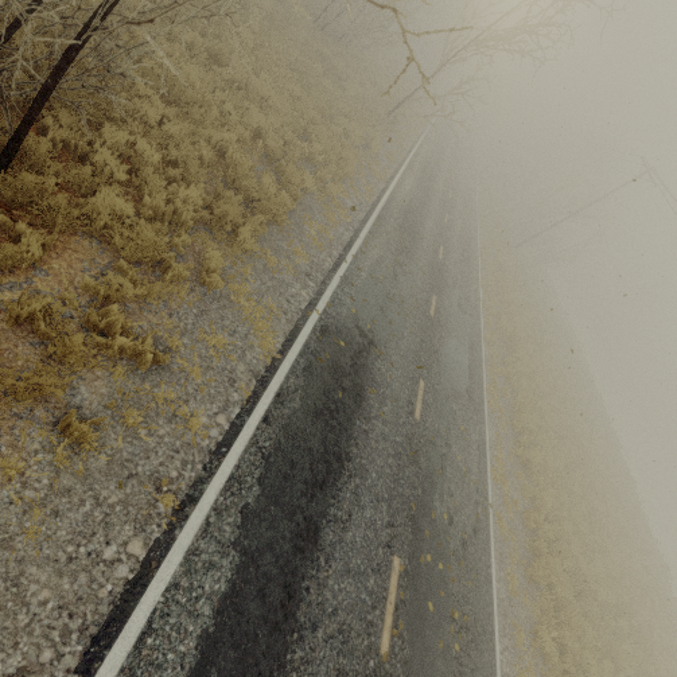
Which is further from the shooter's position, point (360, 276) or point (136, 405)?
point (360, 276)

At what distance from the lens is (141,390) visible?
19.5 ft

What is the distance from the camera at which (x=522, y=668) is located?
32.1ft

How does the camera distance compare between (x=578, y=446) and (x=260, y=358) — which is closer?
(x=260, y=358)

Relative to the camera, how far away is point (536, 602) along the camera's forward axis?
11667mm

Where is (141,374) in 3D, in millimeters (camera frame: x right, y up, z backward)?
(-2645, -477, -6042)

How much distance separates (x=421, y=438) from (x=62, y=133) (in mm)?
9070

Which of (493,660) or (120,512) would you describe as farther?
(493,660)

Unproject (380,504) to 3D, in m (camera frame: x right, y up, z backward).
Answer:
(0.80, -3.06, -8.13)

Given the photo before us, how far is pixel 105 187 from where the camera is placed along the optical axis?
6.74 meters

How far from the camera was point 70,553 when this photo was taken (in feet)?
15.2

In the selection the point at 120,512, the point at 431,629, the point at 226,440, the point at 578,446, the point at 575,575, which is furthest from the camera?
the point at 578,446

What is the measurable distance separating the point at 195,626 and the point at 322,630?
190 cm

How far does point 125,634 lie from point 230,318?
4614 mm

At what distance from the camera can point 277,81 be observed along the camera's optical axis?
45.9 feet

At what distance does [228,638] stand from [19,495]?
2737 mm

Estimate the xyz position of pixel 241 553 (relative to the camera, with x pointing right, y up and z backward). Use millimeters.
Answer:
(-1221, -2749, -5757)

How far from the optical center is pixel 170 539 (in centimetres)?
528

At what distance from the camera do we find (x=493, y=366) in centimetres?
1809

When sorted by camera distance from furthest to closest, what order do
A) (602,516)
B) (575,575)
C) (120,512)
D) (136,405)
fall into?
(602,516) → (575,575) → (136,405) → (120,512)

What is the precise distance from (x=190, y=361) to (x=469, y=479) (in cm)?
809
